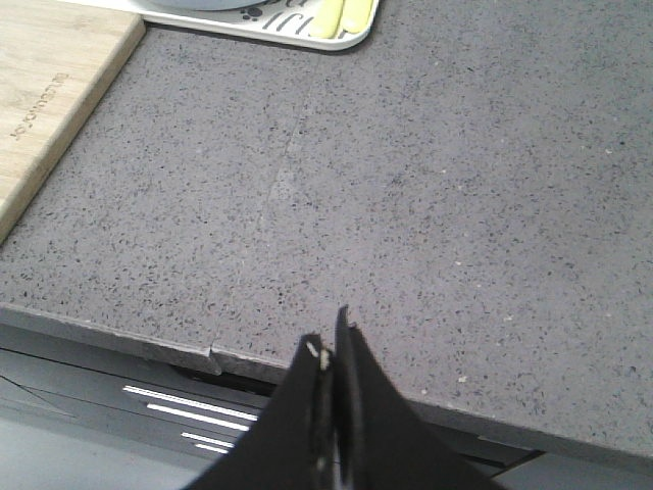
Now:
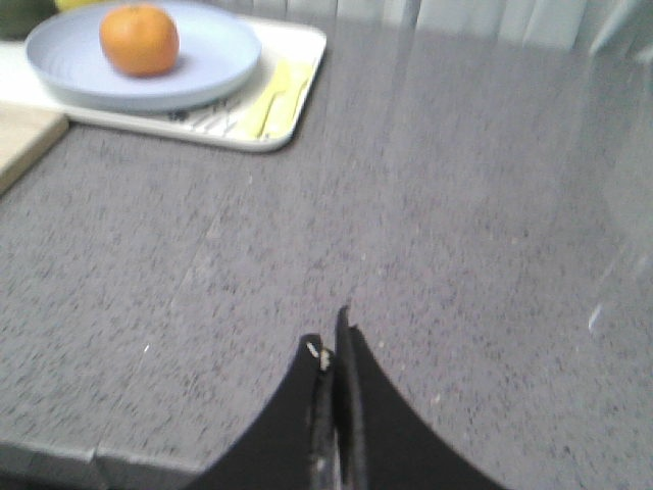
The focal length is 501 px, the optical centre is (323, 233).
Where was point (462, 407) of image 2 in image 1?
[535, 325]
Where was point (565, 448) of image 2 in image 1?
[632, 369]
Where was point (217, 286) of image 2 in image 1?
[301, 201]
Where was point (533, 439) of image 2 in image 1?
[602, 358]
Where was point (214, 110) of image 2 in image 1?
[287, 6]
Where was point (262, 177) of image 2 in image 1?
[340, 81]
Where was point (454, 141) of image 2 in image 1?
[550, 28]
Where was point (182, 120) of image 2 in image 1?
[255, 19]
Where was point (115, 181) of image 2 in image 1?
[197, 89]
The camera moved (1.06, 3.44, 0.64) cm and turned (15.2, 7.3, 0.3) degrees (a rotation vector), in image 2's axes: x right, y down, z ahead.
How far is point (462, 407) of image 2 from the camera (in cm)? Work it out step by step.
In image 1: (535, 325)
Lens distortion: small
Corrected for the turn = (535, 325) rotated by (-15.2, -7.3, -0.3) degrees = (479, 464)
Parallax in y = 464 − 407 = 57 px
Pixels from centre = 464 − 233 = 231 px
Depth = (focal length × move down − pixels from centre × move ahead) ÷ parallax = (501 × 3.44 − 231 × 0.64) ÷ 57 = (1723.44 − 147.84) ÷ 57 = 1575.6 ÷ 57 = 27.6 cm
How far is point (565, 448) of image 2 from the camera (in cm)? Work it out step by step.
In image 1: (632, 369)
Lens distortion: small
Corrected for the turn = (632, 369) rotated by (-15.2, -7.3, -0.3) degrees = (579, 509)
Parallax in y = 509 − 448 = 61 px
Pixels from centre = 509 − 233 = 276 px
Depth = (focal length × move down − pixels from centre × move ahead) ÷ parallax = (501 × 3.44 − 276 × 0.64) ÷ 61 = (1723.44 − 176.64) ÷ 61 = 1546.8 ÷ 61 = 25.4 cm
